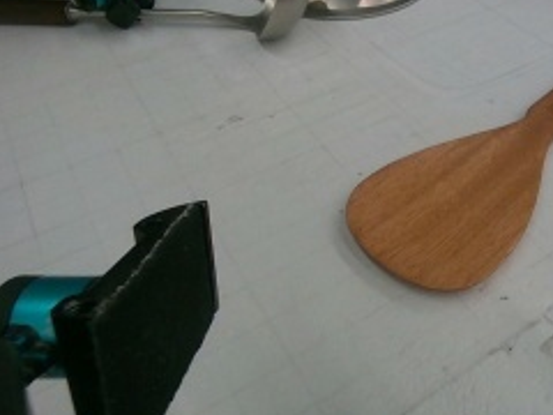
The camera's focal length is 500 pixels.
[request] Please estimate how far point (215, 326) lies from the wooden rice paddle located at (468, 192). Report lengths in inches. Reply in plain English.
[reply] distance from point (215, 326) to the wooden rice paddle located at (468, 192) is roughly 5.0 inches
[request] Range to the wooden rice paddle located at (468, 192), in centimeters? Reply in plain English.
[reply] The range from the camera to the wooden rice paddle located at (468, 192) is 22.6 centimeters.
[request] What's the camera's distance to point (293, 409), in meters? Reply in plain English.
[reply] Seen from the camera, point (293, 409) lies at a depth of 0.180 meters.
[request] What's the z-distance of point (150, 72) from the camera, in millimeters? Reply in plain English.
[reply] Point (150, 72) is at a depth of 333 millimeters.
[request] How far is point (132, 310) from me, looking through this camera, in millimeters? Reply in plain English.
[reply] The z-distance from the camera to point (132, 310) is 74 millimeters.
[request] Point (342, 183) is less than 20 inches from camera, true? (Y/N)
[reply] Y.
